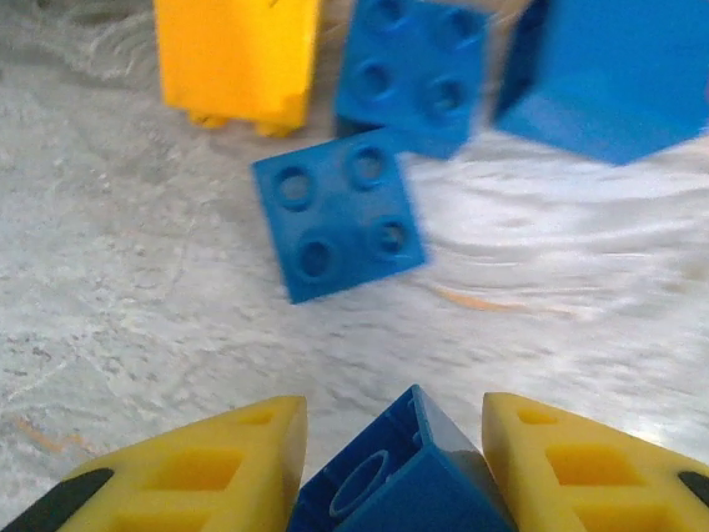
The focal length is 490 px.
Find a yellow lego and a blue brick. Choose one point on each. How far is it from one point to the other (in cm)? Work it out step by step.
Yellow lego: at (236, 9), depth ~ 9.6 cm
Blue brick: at (411, 80), depth ~ 10.7 cm
Difference in the image plane ~ 3.7 cm
Depth difference = 10.7 - 9.6 = 1.1 cm
Straight-line distance = sqrt(difference in the image plane**2 + depth difference**2) = sqrt(3.7**2 + 1.1**2) = 3.9 cm
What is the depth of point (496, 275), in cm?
12.7
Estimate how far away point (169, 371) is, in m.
0.116
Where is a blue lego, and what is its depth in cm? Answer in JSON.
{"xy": [617, 50], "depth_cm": 10.1}
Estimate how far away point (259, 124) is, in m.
0.115
